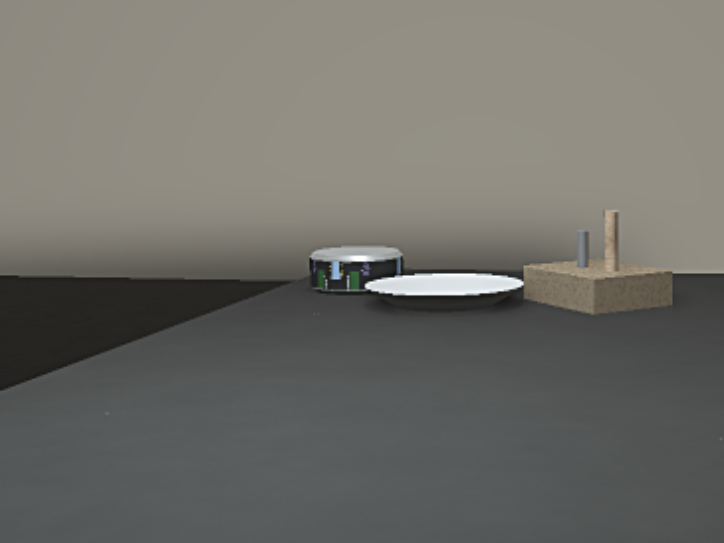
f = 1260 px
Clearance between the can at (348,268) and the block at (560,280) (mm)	124 millimeters
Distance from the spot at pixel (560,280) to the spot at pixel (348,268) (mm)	198 millimeters
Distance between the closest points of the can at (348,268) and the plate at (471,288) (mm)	19 millimeters
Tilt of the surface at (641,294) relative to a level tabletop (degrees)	90 deg
